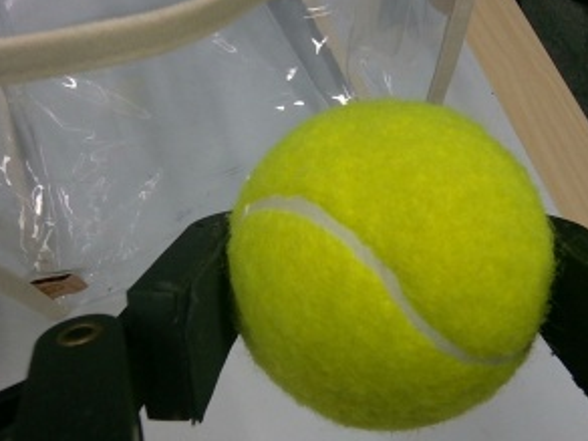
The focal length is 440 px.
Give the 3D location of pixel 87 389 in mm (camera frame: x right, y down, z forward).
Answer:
(-25, 21, 58)

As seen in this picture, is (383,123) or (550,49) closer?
(383,123)

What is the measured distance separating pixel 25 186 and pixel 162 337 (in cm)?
28.5

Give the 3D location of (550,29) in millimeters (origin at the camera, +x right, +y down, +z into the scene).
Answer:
(779, -583, 1234)

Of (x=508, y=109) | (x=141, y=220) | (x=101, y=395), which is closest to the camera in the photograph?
(x=101, y=395)

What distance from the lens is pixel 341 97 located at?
0.344m

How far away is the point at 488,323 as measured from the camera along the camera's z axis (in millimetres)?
63

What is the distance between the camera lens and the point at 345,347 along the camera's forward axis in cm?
6.6

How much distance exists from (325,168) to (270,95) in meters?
0.284

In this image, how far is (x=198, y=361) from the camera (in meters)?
0.073

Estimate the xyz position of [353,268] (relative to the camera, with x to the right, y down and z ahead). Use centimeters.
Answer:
(0.9, 0.7, 6.4)

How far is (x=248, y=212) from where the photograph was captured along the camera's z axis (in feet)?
0.259

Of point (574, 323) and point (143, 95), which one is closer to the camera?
point (574, 323)

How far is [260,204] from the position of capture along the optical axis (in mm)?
76

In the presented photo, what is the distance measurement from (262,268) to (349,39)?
1.090 ft

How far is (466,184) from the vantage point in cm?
6.6

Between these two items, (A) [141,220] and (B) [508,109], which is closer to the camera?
(A) [141,220]

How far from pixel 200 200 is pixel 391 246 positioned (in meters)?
0.260

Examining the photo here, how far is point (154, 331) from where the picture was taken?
7.0 cm

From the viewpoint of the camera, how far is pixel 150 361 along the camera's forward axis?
0.071m

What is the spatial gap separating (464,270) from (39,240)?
0.975 ft

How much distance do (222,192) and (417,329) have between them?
0.261 metres

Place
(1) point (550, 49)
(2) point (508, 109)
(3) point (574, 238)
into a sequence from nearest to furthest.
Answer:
(3) point (574, 238) → (2) point (508, 109) → (1) point (550, 49)
